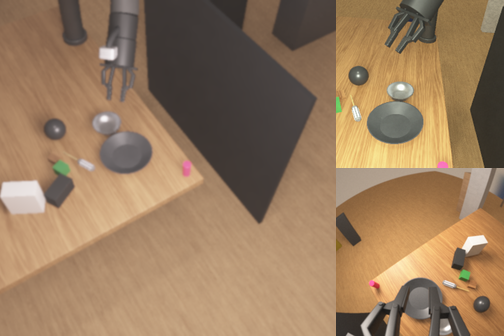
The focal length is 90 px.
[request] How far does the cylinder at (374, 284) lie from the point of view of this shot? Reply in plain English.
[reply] The depth is 12.0 in.
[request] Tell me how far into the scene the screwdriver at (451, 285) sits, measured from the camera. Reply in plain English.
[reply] 12.5 in from the camera.
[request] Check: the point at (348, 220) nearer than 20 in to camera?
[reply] Nope.
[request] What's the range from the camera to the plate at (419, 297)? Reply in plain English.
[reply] 12.4 in.
